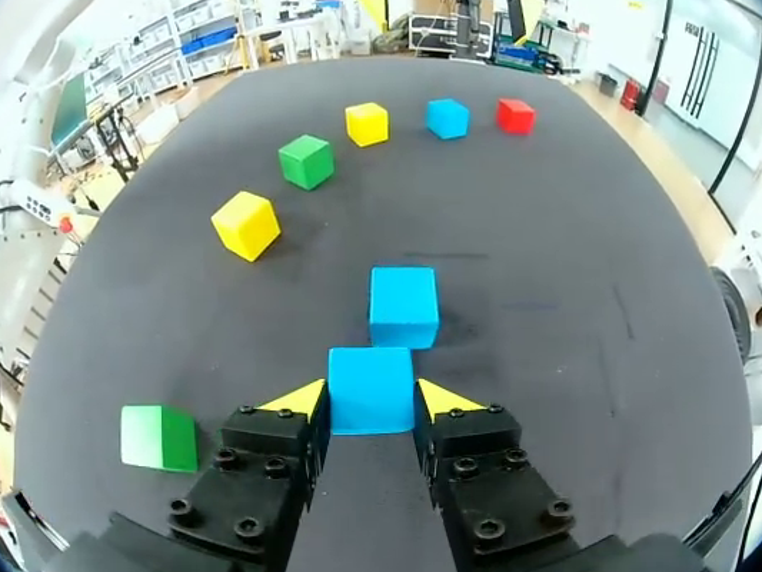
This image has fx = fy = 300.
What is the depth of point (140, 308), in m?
0.165
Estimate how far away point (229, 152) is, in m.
0.276
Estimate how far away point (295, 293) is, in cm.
17.1
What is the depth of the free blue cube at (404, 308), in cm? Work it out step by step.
Actual size ≈ 3.0 cm
Endpoints: (369, 308), (438, 308)
Size in the image = 438 - 369 = 69 px
Distance = focal length × actual size / size in the image = 300 × 3.0 / 69 = 13.0 cm
